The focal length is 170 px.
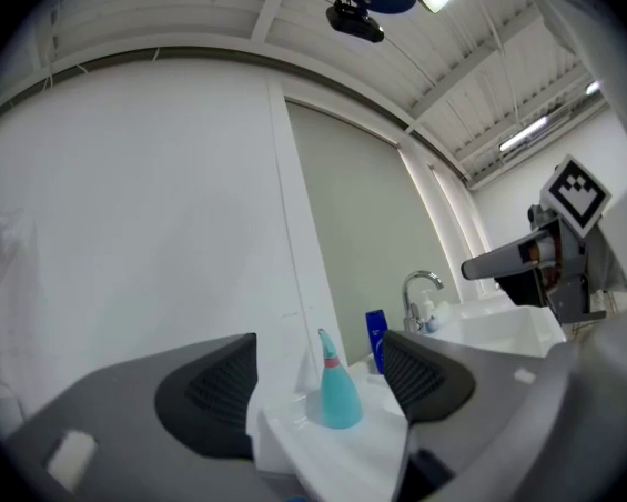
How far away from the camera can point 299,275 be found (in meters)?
0.43

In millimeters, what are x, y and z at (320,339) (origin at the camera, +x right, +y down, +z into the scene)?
(16, 225, 395)

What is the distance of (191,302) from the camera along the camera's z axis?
0.30 metres

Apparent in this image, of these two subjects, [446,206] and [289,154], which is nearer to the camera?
[289,154]

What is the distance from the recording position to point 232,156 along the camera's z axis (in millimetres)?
475

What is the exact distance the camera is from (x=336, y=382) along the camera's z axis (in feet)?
0.88

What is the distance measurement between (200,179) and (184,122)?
306 millimetres

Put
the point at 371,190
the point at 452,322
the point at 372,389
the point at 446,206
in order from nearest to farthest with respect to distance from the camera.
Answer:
the point at 372,389, the point at 452,322, the point at 371,190, the point at 446,206

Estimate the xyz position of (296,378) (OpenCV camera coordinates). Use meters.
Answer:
(-0.041, 0.297, 0.334)

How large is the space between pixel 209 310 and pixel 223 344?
0.32 m

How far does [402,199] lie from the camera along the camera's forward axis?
3.855 ft

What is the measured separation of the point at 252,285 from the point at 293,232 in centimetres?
18.8

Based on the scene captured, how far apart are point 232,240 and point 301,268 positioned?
7.45 inches

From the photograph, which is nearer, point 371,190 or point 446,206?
point 371,190

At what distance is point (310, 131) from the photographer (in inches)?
37.88

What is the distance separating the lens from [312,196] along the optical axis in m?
0.75

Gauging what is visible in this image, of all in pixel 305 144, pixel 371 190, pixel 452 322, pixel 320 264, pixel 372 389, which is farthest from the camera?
pixel 371 190

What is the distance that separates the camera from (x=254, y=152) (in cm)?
52.0

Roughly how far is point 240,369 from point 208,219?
0.41 meters

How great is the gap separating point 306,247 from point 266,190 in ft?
0.70

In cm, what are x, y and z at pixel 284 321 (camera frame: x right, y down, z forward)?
(-6.9, 16.7, 37.6)

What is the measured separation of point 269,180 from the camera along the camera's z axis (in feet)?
1.65

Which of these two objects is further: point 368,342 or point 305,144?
point 305,144
